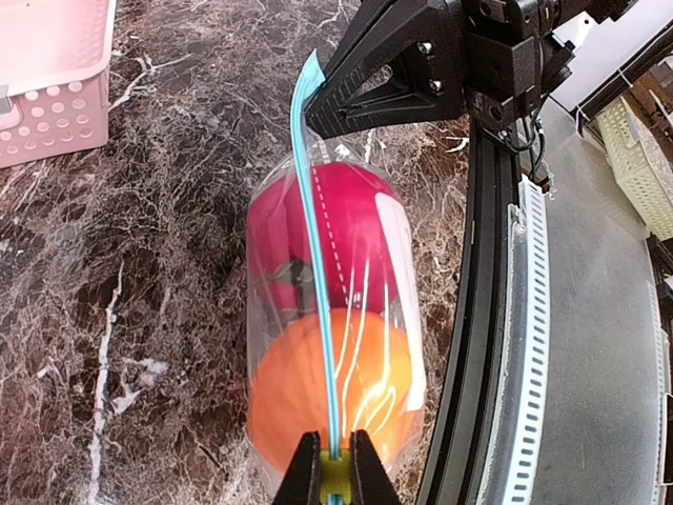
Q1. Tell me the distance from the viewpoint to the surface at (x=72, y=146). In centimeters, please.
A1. approximately 21cm

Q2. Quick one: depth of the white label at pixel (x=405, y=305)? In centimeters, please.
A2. approximately 13cm

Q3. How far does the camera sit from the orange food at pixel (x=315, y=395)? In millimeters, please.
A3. approximately 106mm

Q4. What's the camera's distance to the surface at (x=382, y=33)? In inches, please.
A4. approximately 5in

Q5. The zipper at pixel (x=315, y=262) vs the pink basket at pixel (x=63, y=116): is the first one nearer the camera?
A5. yes

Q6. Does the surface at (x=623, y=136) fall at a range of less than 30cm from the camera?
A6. no

